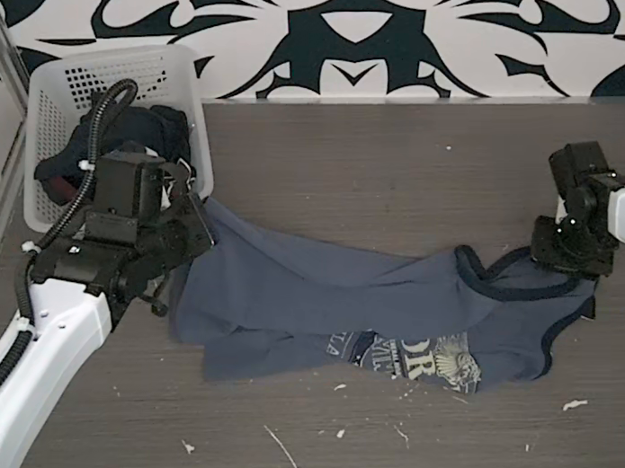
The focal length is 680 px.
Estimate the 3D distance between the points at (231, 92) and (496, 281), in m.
0.59
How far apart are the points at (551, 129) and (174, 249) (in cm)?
80.6
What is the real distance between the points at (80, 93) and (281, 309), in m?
0.56
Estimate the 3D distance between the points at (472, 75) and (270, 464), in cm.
75.4
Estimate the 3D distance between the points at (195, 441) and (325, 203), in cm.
41.0
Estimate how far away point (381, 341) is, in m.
0.92
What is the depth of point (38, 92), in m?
1.12
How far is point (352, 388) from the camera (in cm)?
89.7
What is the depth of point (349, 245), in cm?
104.3
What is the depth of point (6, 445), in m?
0.46
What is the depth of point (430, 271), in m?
0.96
